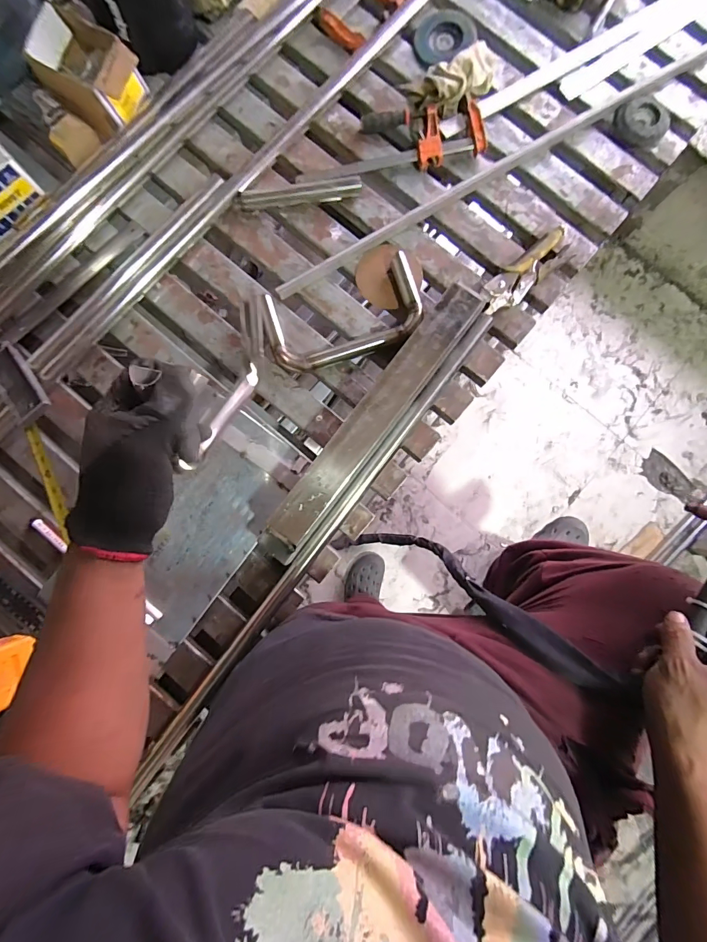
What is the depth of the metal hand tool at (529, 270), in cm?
59.5
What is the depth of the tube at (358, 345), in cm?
59.1
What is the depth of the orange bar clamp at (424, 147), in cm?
61.0
